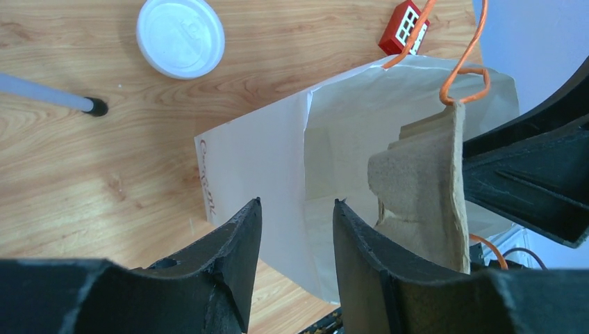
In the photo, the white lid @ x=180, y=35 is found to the left of the gripper.
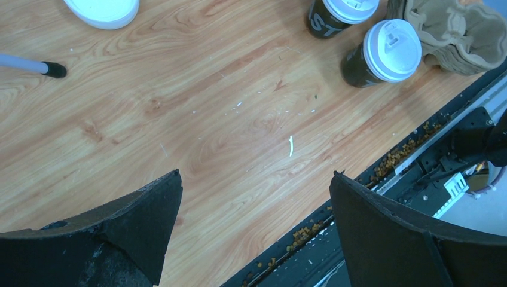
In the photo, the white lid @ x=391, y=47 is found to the right of the gripper.
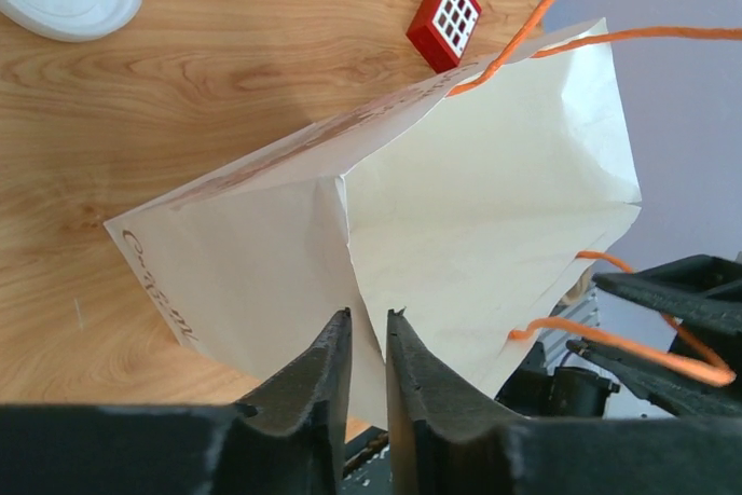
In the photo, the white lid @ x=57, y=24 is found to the left of the gripper.
